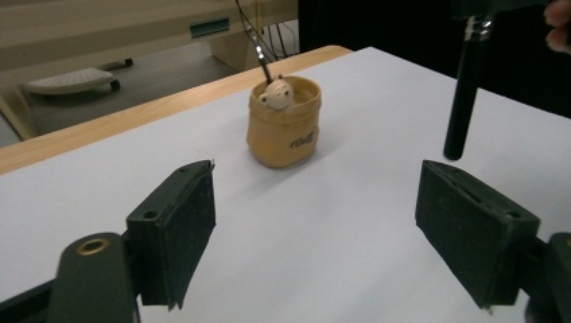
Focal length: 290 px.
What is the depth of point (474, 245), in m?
0.072
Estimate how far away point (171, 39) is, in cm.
137.2
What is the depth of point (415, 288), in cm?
22.9
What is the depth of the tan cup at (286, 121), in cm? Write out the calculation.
Actual size ≈ 7.3 cm
Edge pixels: (249, 119), (316, 123)
Size in the image = √((316 - 249)² + (123 - 119)²) = 67 px
Distance from the camera = focal length × actual size / size in the image = 290 × 7.3 / 67 = 31.6 cm
